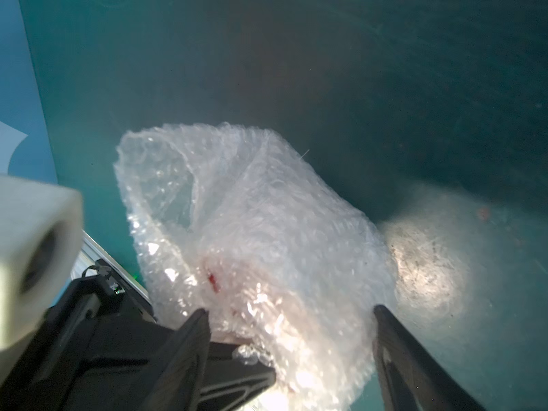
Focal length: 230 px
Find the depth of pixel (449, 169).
12.2 centimeters
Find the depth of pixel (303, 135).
16.2 centimeters
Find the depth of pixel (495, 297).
12.6 centimeters
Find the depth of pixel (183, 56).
20.4 centimeters
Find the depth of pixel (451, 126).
11.7 centimeters
